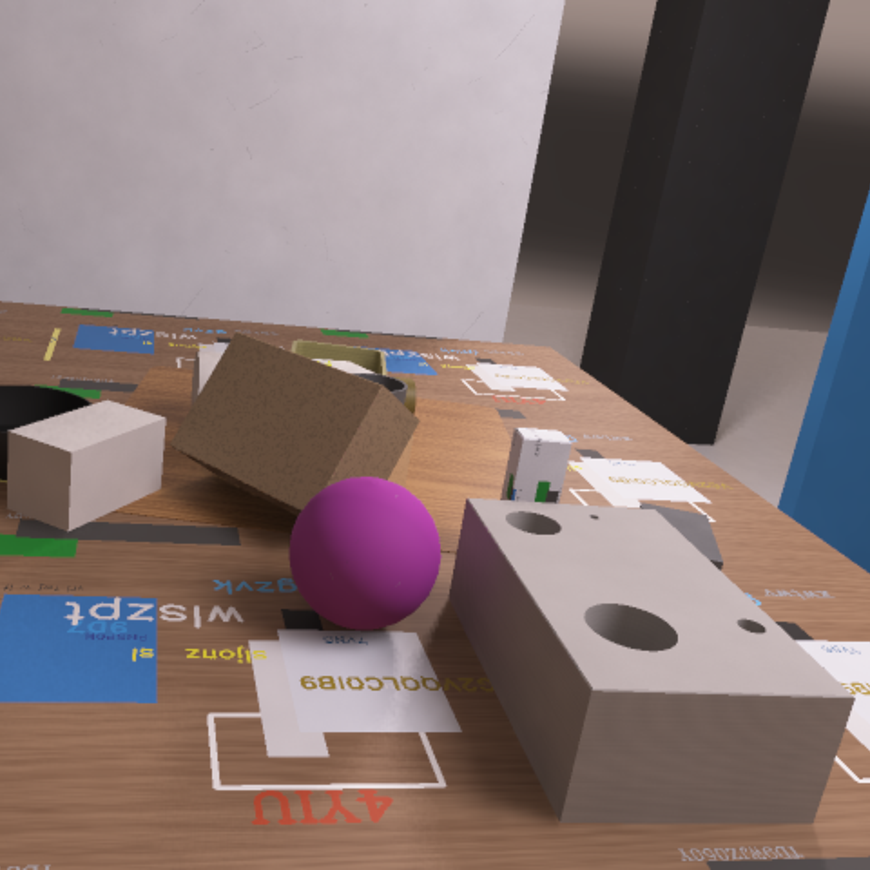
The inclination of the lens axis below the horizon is 18 degrees.
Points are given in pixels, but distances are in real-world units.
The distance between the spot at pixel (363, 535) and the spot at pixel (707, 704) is 0.141 m.
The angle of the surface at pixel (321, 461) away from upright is 34 degrees.
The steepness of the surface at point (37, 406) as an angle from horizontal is 82 degrees.
